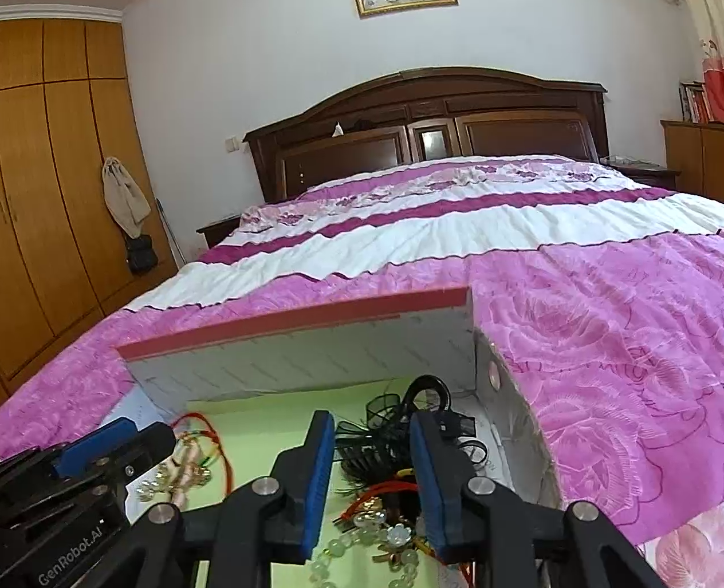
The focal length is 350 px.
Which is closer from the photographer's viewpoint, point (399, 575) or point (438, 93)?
point (399, 575)

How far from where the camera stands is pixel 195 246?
7.435ft

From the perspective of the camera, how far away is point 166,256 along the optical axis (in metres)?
2.205

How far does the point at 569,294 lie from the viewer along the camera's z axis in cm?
29.6

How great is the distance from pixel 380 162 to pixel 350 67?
60.6cm

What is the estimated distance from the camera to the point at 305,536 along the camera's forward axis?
0.062 metres

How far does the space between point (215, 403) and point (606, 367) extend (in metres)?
0.290

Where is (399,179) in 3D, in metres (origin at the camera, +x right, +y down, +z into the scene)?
(0.150, -0.470, 1.378)

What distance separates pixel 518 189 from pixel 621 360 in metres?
0.817

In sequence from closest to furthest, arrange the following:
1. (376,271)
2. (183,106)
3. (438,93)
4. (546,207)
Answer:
(376,271) < (546,207) < (438,93) < (183,106)

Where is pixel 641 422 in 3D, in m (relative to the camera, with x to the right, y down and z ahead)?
(0.163, 0.070, 0.146)

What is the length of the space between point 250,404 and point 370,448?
0.119 m

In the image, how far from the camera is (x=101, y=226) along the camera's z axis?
1681 millimetres

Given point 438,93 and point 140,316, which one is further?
point 438,93

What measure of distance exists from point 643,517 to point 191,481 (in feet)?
0.886

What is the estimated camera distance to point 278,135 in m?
1.842

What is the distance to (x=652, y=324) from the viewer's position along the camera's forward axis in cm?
21.7

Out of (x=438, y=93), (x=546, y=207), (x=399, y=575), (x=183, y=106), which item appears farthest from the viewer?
(x=183, y=106)

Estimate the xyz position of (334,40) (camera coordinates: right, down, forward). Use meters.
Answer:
(-0.162, -1.435, 1.600)

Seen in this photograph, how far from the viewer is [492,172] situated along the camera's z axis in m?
1.167

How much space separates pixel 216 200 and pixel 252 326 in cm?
218.3

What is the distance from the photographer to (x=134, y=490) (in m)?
0.193

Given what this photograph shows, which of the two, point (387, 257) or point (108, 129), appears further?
point (108, 129)
